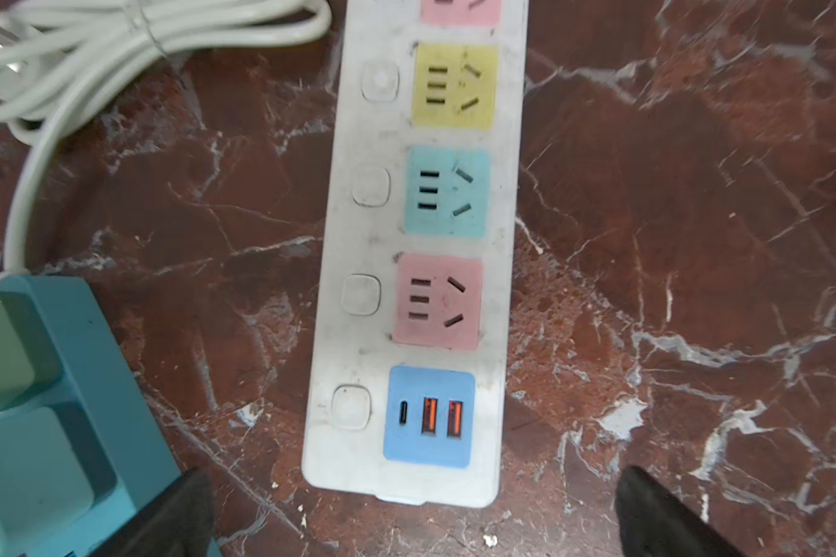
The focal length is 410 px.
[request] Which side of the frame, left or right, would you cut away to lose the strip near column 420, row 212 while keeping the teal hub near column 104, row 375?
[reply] Right
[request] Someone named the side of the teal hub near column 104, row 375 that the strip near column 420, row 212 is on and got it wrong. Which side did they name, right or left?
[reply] Left
